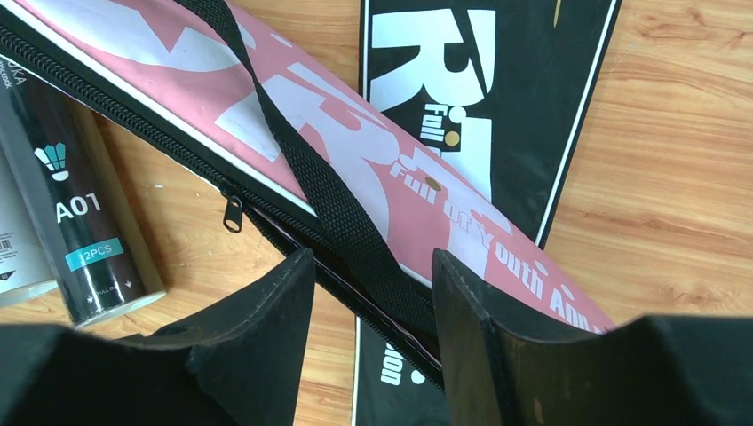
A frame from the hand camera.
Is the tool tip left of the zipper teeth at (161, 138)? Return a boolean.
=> false
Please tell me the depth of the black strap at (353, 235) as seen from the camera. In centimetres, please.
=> 15.5 cm
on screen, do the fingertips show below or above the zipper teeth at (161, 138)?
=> below
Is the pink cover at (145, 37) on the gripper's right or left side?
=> left
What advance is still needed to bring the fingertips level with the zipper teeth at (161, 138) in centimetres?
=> 3.5 cm
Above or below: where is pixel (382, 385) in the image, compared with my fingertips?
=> below
